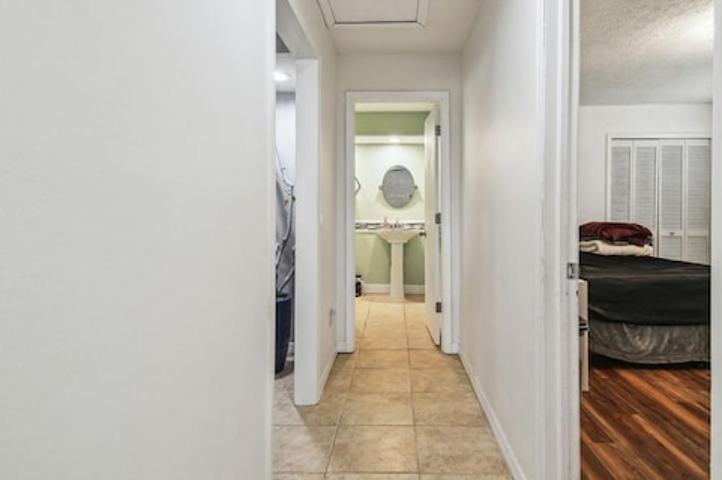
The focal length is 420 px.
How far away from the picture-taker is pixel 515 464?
5.98ft

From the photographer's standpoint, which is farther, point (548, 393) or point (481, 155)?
point (481, 155)

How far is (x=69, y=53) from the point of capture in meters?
0.63

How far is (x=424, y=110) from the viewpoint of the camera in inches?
217

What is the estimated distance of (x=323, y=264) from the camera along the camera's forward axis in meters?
2.83

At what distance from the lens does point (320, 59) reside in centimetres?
265

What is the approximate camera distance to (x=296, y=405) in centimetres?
262

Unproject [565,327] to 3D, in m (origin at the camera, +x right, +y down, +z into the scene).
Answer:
(0.70, 0.30, 1.42)

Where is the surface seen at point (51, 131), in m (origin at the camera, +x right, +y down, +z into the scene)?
(-0.42, -0.15, 0.61)

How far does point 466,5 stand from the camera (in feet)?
8.24

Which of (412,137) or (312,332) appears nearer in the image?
(312,332)

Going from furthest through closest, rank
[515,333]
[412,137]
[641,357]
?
[412,137] → [641,357] → [515,333]

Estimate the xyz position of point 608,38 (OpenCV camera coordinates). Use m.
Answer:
(2.04, -1.66, 3.27)

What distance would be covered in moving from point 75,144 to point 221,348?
0.73 meters

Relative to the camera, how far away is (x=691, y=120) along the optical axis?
16.7 feet

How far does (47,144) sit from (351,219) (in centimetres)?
283

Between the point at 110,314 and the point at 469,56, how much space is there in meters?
2.90

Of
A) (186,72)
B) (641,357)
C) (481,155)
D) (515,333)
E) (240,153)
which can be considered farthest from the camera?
(641,357)

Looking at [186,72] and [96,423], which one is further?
[186,72]

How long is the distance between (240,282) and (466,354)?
2166 mm

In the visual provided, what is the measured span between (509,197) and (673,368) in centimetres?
228

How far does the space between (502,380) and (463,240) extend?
1397 millimetres

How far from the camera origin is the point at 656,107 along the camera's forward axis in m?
5.13
